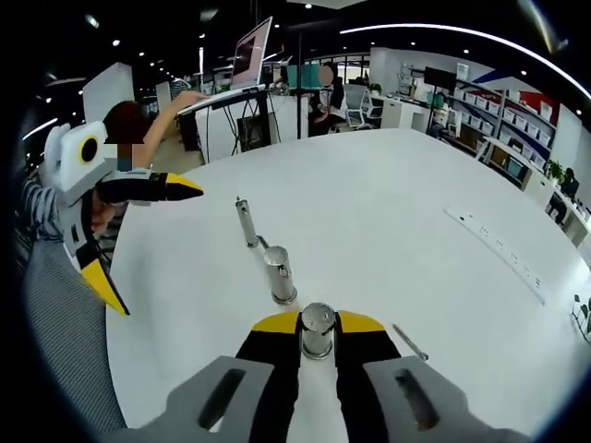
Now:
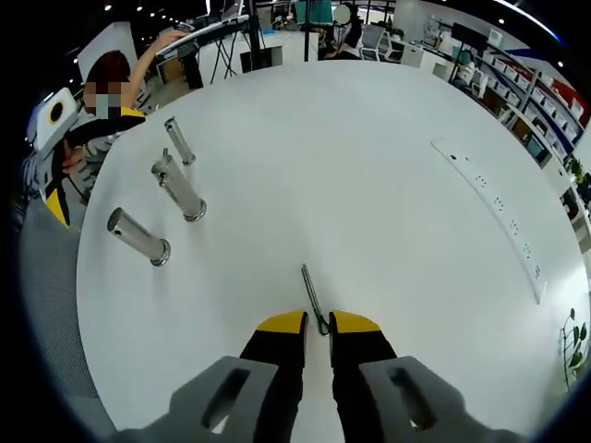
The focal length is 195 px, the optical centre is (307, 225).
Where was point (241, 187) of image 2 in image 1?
[316, 269]
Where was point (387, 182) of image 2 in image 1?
[424, 251]
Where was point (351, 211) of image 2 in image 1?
[408, 279]
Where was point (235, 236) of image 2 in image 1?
hidden
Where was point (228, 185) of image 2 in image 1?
[302, 268]
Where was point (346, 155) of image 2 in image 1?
[390, 233]
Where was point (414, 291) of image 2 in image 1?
[459, 324]
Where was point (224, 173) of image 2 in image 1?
[293, 256]
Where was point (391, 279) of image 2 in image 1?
[445, 320]
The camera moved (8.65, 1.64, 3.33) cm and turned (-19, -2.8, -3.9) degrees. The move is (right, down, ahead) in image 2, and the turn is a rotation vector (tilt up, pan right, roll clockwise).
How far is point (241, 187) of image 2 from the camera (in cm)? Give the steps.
In image 1: (316, 269)
Lens distortion: small
Without the rotation = (316, 269) rotated by (19, 2.8, 3.9) degrees = (325, 204)
Parallax in x = 325 − 241 = 84 px
Pixels from centre = 325 − 307 = 18 px
Depth = (focal length × move right − pixels from centre × move ahead) ÷ parallax = (195 × 8.65 − 18 × 3.33) ÷ 84 = (1686.75 − 59.94) ÷ 84 = 1626.81 ÷ 84 = 19.4 cm
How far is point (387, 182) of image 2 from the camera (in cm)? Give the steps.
In image 1: (424, 251)
Lens distortion: too large to triangulate
Depth ≈ 19.2 cm
